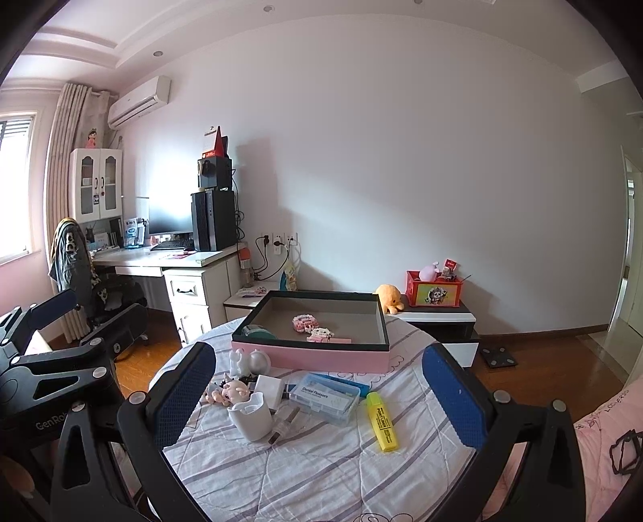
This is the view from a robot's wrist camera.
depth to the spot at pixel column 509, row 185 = 1.2 m
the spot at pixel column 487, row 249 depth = 1.4 m
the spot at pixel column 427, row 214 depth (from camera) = 1.4 m
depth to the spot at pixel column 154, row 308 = 2.1 m
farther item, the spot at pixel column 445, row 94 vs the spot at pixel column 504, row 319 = the spot at pixel column 504, row 319
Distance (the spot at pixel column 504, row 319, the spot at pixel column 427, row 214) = 1.0 m
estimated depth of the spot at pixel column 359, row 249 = 1.6 m
